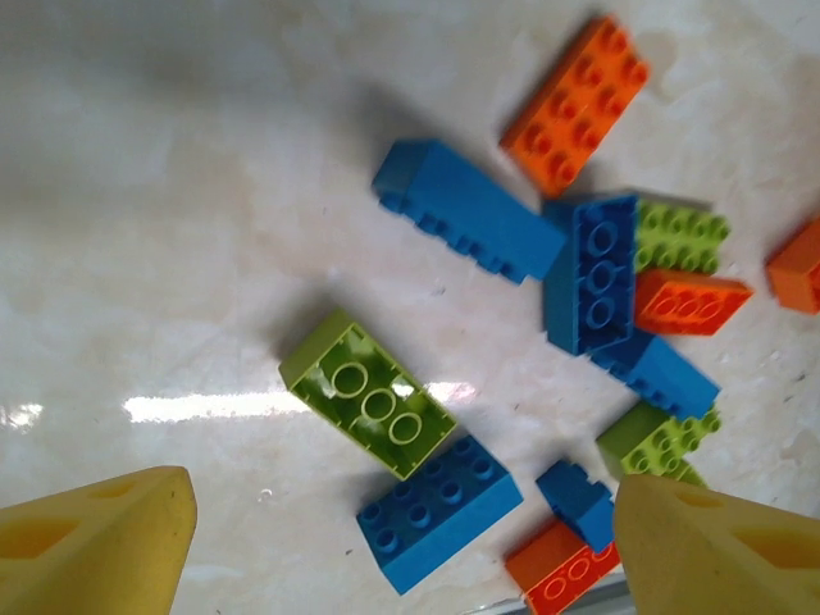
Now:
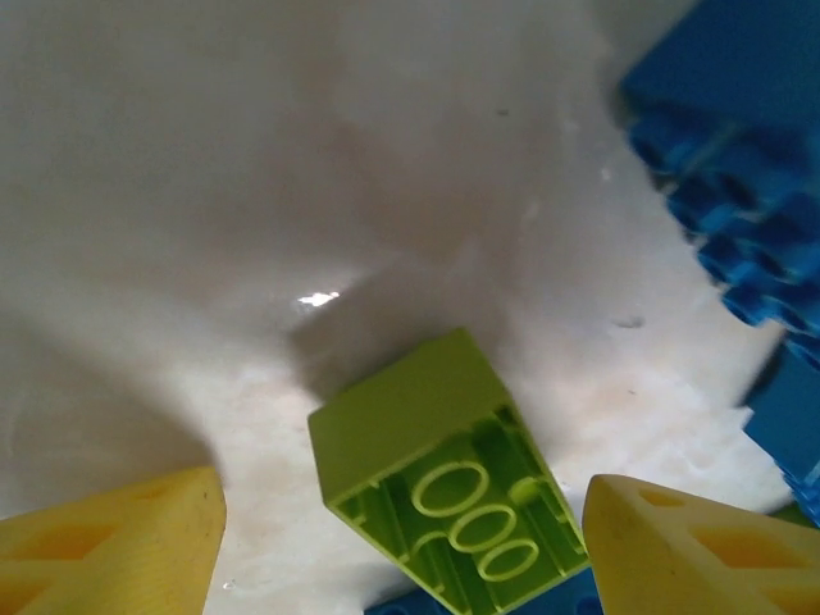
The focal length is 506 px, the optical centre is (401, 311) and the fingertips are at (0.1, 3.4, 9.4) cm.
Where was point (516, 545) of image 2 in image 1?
[403, 416]
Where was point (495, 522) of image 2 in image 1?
[385, 401]
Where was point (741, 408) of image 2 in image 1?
[545, 331]
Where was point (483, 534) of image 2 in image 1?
[382, 411]
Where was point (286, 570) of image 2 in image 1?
[296, 483]
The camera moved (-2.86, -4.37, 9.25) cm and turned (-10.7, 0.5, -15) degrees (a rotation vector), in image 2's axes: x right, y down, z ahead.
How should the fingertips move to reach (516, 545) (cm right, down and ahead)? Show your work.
Same point in image 1: (403, 416)
Lens distortion: small
Corrected for the turn = (403, 416) rotated by (10.7, -0.5, 15) degrees = (384, 318)
Shift in y = 318 - 545 = -227 px
Pixels from centre = 318 - 311 = 7 px
Depth = (focal length × move down - pixels from centre × move ahead) / shift = (506 × (-4.37) - 7 × 9.25) / (-227) = (-2211.22 - 64.75) / (-227) = -2275.97 / (-227) = 10.0 cm
Right of the camera = (x - centre x) × depth / focal length = (516 - 401) × 10.0 / 506 = 2.3 cm
Down from the camera = (y - centre y) × depth / focal length = (545 - 311) × 10.0 / 506 = 4.6 cm
Offset = (right, down, depth) - fingertips = (2.3, 4.6, 10.0) - (0.1, 3.4, 9.4) = (2.2, 1.2, 0.6) cm
Would closing now pinch that exact spot? maybe
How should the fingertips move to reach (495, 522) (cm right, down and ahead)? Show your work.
Same point in image 1: (385, 401)
Lens distortion: small
Corrected for the turn = (385, 401) rotated by (10.7, -0.5, 15) degrees = (371, 299)
Shift in y = 299 - 522 = -223 px
Pixels from centre = 299 - 311 = -12 px
Depth = (focal length × move down - pixels from centre × move ahead) / shift = (506 × (-4.37) - (-12) × 9.25) / (-223) = (-2211.22 - (-111)) / (-223) = -2100.22 / (-223) = 9.4 cm
Right of the camera = (x - centre x) × depth / focal length = (495 - 401) × 9.4 / 506 = 1.7 cm
Down from the camera = (y - centre y) × depth / focal length = (522 - 311) × 9.4 / 506 = 3.9 cm
Offset = (right, down, depth) - fingertips = (1.7, 3.9, 9.4) - (0.1, 3.4, 9.4) = (1.6, 0.5, 0.0) cm
Would closing now pinch that exact spot? yes
